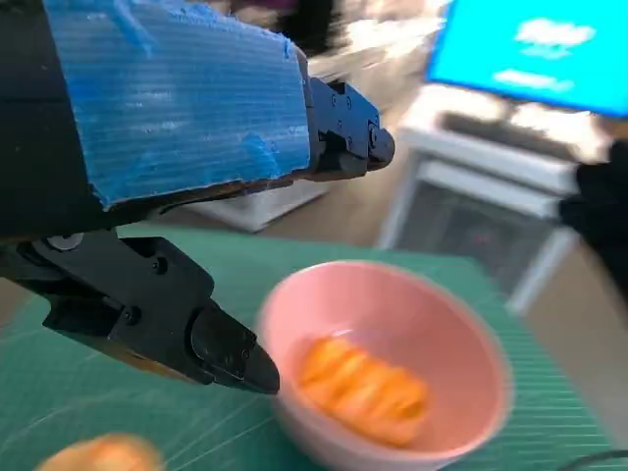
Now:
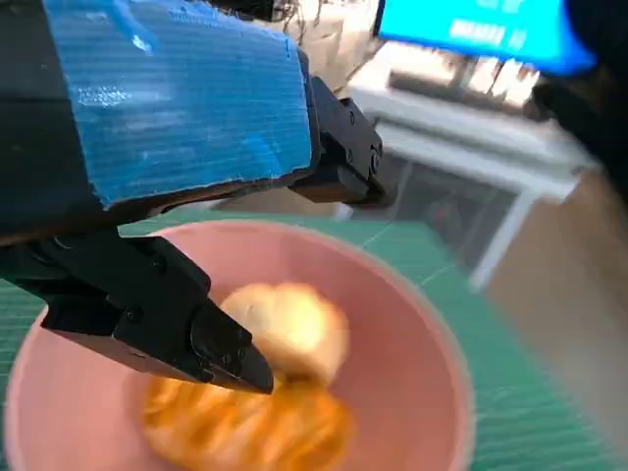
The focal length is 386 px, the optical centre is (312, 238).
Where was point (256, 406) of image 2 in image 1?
[373, 377]
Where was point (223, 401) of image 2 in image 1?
[353, 373]
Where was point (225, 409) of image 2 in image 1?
[354, 377]
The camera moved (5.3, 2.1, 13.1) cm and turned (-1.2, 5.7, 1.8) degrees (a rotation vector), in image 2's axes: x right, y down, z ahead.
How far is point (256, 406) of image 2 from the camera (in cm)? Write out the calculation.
Same point in image 1: (373, 377)
Lens distortion: small
Without the rotation = (373, 377) rotated by (1.2, -5.7, -1.8) degrees = (338, 365)
Shift in x = 338 − 256 = 82 px
Pixels from centre = 338 − 312 = 26 px
Depth = (focal length × move right − pixels from centre × move ahead) ÷ shift = (386 × 5.3 − 26 × 13.1) ÷ 82 = (2045.8 − 340.6) ÷ 82 = 1705.2 ÷ 82 = 20.8 cm
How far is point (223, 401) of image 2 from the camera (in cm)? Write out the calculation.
Same point in image 1: (353, 373)
Lens distortion: small
Without the rotation = (353, 373) rotated by (1.2, -5.7, -1.8) degrees = (318, 362)
Shift in x = 318 − 223 = 95 px
Pixels from centre = 318 − 312 = 6 px
Depth = (focal length × move right − pixels from centre × move ahead) ÷ shift = (386 × 5.3 − 6 × 13.1) ÷ 95 = (2045.8 − 78.6) ÷ 95 = 1967.2 ÷ 95 = 20.7 cm
